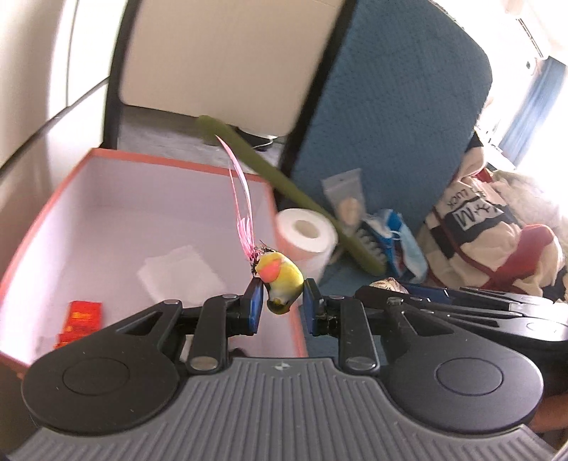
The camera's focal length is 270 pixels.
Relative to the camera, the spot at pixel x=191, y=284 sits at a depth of 359 millimeters.
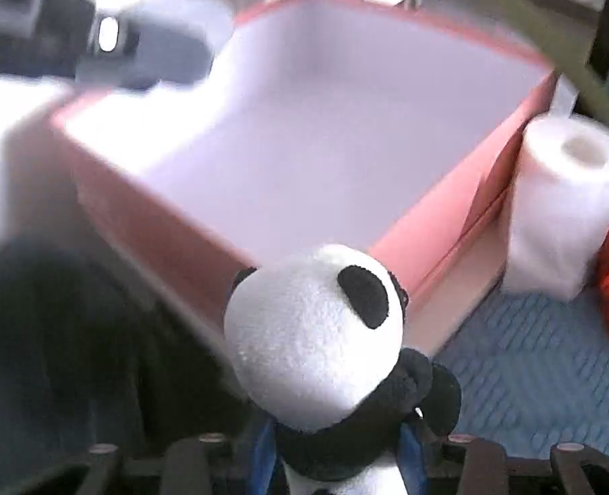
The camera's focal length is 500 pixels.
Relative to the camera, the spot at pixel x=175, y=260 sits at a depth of 333 millimeters.
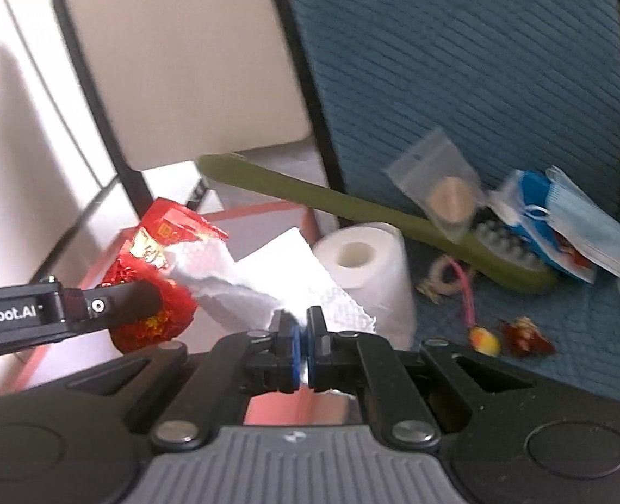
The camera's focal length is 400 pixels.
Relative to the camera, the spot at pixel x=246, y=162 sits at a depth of 462 millimeters.
